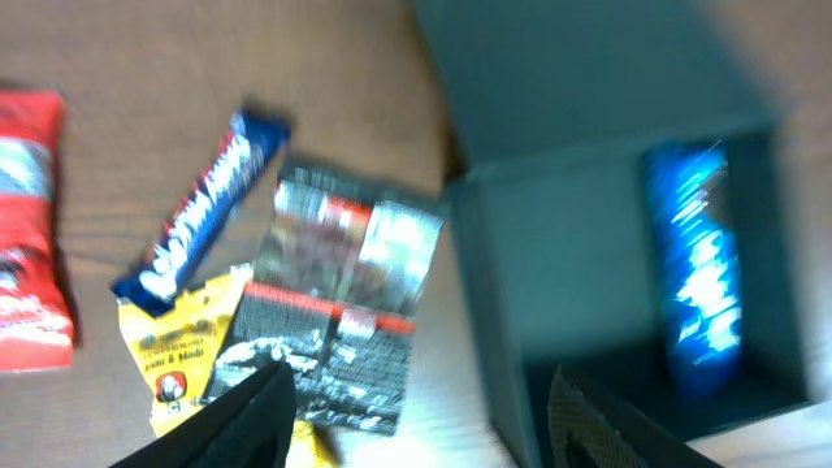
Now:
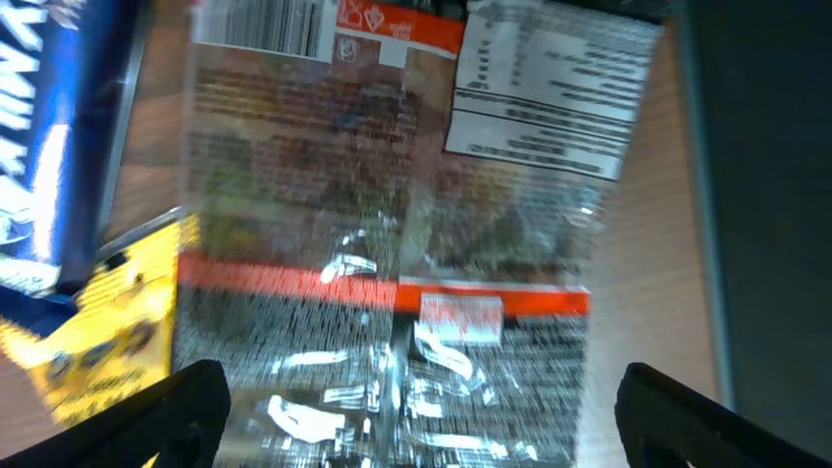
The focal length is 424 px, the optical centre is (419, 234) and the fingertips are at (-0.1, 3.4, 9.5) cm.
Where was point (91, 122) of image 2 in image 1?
[214, 231]
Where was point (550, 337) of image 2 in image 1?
[396, 337]
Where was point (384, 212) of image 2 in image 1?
[332, 275]
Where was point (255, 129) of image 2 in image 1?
[289, 239]
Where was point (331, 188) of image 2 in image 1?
[313, 265]
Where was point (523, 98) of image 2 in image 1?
[391, 241]
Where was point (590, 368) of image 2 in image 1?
[414, 355]
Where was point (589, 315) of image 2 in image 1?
[415, 331]
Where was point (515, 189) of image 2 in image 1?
[385, 276]
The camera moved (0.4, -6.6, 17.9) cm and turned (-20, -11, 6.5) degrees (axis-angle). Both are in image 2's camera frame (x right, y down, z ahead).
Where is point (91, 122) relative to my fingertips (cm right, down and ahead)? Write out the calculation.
Match in image 1: (214, 231)
Lens distortion: small
Without the rotation = (214, 231) rotated by (20, 11, -6.5) degrees = (292, 101)
Shift in x = 292 - 91 = 201 px
Pixels from centre = 292 - 419 = -127 px
Depth = (focal length * move right - pixels from centre * move ahead) / shift = (424 * 0.4 - (-127) * 17.9) / 201 = (169.6 - (-2273.3)) / 201 = 2442.9 / 201 = 12.2 cm
Right of the camera = (x - centre x) * depth / focal length = (91 - 419) * 12.2 / 424 = -9.4 cm
Down from the camera = (y - centre y) * depth / focal length = (122 - 234) * 12.2 / 424 = -3.2 cm
From the fingertips = (right, down, depth) - fingertips = (-9.4, -3.2, 12.2) - (-0.1, 3.4, 9.5) = (-9.3, -6.6, 2.7) cm
Would the fingertips close on that exact spot? no
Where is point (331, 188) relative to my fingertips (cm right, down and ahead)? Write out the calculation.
Match in image 1: (313, 265)
Lens distortion: small
Without the rotation = (313, 265) rotated by (20, 11, -6.5) degrees = (391, 122)
Shift in y = 122 - 188 = -66 px
Pixels from centre = 122 - 234 = -112 px
Depth = (focal length * move down - pixels from centre * move ahead) / shift = (424 * (-6.6) - (-112) * 17.9) / (-66) = (-2798.4 - (-2004.8)) / (-66) = -793.6 / (-66) = 12.0 cm
Right of the camera = (x - centre x) * depth / focal length = (331 - 419) * 12.0 / 424 = -2.5 cm
Down from the camera = (y - centre y) * depth / focal length = (188 - 234) * 12.0 / 424 = -1.3 cm
From the fingertips = (right, down, depth) - fingertips = (-2.5, -1.3, 12.0) - (-0.1, 3.4, 9.5) = (-2.4, -4.7, 2.5) cm
Would the fingertips close on that exact spot? no
